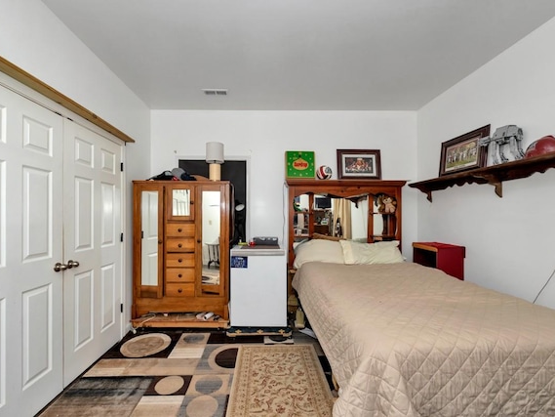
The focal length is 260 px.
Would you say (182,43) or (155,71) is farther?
(155,71)

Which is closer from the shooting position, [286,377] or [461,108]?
[286,377]

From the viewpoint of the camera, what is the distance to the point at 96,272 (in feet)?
7.34

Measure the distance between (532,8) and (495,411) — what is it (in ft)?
7.85

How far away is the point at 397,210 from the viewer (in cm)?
319

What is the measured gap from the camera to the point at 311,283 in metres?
2.22

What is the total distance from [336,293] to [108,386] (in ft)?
5.93

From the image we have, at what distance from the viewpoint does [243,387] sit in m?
1.86

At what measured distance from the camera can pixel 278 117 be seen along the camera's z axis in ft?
11.0

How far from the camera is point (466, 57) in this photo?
86.9 inches

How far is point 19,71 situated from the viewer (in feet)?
4.69

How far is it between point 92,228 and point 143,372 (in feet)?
4.11

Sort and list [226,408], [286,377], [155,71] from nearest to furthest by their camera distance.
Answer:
[226,408], [286,377], [155,71]

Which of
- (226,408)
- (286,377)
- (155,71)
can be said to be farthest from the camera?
(155,71)

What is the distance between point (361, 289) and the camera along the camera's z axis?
1862mm

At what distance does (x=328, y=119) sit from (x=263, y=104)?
2.84 feet

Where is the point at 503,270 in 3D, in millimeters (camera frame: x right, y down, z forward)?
(1928, 523, 2144)

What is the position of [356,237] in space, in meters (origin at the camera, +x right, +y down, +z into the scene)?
(1.01, 0.37, 3.25)

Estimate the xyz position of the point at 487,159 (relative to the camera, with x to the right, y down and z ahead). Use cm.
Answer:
(191, -44, 229)

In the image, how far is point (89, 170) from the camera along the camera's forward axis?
2.14m

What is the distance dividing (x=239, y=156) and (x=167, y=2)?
6.00ft

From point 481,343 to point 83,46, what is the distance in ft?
10.7

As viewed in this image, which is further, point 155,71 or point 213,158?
point 213,158
